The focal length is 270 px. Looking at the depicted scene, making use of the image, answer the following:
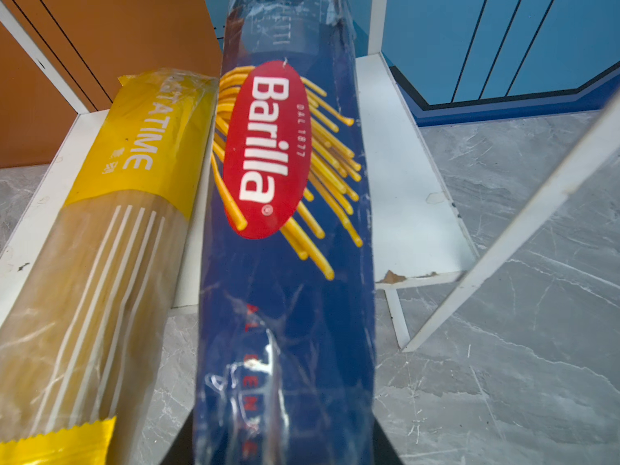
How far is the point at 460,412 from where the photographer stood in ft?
0.811

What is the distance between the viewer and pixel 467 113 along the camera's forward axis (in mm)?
434

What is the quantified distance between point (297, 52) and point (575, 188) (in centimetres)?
10.1

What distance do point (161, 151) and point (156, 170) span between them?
0.016 meters

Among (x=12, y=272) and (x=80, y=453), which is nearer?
(x=80, y=453)

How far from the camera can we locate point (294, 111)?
0.098 m

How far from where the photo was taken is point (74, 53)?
355 millimetres

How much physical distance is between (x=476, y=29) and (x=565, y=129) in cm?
17.9

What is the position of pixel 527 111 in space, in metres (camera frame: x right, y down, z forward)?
(0.315, -0.165, 0.429)

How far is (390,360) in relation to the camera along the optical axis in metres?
0.271

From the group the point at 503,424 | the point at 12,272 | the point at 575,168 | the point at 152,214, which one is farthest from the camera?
the point at 503,424

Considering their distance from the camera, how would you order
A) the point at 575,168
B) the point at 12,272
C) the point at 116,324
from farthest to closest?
the point at 12,272
the point at 116,324
the point at 575,168

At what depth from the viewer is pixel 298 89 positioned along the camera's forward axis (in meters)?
0.101

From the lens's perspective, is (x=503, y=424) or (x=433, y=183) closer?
(x=433, y=183)

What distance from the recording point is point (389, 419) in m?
0.247

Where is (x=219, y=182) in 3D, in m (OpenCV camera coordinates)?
(-0.029, -0.015, 0.086)

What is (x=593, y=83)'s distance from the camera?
0.413 meters

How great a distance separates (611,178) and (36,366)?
1.745 ft

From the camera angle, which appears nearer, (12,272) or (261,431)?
(261,431)

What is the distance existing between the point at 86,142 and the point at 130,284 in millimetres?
188

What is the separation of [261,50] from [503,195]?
35.6 cm

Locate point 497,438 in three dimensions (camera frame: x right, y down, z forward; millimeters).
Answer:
(150, 155, 237)

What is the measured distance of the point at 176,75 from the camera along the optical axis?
21.5 centimetres
